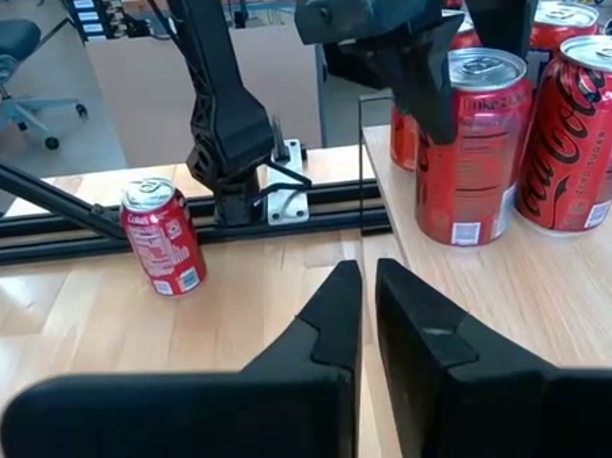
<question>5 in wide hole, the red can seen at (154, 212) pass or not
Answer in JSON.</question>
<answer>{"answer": true}</answer>
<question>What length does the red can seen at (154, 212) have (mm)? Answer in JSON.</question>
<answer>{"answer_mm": 130}</answer>
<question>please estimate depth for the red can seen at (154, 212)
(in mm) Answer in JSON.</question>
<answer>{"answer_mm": 416}</answer>
